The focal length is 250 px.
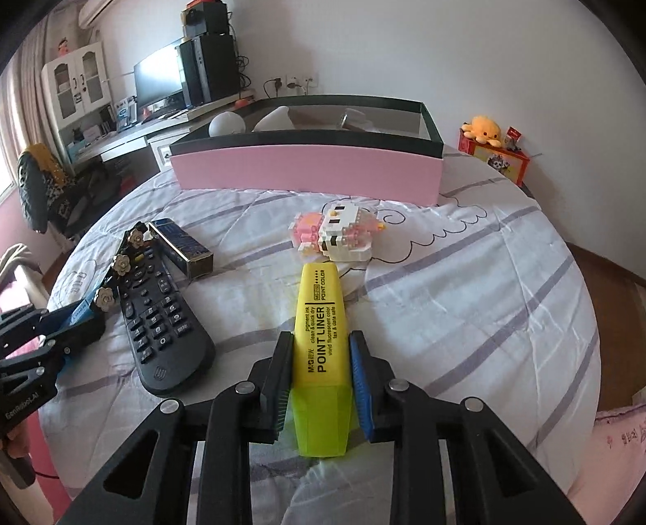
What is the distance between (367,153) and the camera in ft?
0.60

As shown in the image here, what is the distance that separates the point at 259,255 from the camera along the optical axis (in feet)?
0.54

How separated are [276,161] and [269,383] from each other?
0.613ft

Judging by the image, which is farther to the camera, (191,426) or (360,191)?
(360,191)

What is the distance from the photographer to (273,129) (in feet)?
0.86

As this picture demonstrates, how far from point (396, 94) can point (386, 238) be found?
3.842 ft

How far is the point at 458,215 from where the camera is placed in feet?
0.61

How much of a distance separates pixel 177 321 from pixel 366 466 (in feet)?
0.36

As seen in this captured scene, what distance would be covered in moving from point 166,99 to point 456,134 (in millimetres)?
1676

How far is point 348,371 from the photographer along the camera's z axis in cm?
9.3

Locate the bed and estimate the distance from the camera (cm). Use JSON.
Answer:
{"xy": [468, 303], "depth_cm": 12.4}

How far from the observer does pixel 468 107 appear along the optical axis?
0.89m

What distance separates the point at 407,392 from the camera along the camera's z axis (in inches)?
2.75

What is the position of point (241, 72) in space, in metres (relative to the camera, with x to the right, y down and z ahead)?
(-0.438, -1.048, 1.049)

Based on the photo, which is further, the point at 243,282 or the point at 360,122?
the point at 360,122

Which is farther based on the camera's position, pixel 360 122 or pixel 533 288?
pixel 360 122

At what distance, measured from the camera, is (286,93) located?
1.10m

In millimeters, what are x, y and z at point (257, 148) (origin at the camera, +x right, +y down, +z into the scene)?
(-58, -102, 203)
